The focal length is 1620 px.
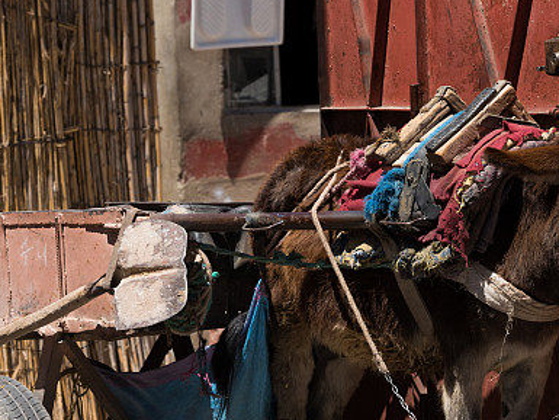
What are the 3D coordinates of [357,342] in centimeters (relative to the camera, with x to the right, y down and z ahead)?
(37, 62, 765)

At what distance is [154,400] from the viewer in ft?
26.3

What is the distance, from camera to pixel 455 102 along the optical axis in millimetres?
7468

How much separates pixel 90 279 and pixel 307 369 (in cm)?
117

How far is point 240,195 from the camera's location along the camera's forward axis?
42.1 feet

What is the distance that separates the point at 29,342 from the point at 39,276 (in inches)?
139

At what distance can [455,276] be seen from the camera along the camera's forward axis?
689 cm

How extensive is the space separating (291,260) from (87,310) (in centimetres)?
103

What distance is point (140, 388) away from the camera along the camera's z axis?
26.3 feet

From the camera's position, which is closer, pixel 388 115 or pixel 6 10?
pixel 388 115

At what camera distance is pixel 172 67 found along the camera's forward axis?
1250 cm

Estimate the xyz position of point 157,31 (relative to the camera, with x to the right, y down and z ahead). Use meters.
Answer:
(-0.92, -1.35, 12.47)

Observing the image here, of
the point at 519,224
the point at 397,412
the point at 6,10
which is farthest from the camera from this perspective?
the point at 6,10

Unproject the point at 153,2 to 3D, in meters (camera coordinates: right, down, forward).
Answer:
(-0.95, -1.56, 12.38)

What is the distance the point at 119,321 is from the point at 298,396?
1.16 meters

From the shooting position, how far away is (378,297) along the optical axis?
7.39m

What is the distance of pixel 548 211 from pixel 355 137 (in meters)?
1.74

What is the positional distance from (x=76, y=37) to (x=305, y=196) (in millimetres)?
4437

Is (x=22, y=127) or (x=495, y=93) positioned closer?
(x=495, y=93)

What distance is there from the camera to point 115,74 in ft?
39.7

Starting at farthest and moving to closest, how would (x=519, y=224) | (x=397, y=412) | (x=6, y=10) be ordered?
(x=6, y=10)
(x=397, y=412)
(x=519, y=224)

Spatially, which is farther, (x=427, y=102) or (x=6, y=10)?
(x=6, y=10)

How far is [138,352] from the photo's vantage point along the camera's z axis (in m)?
11.5
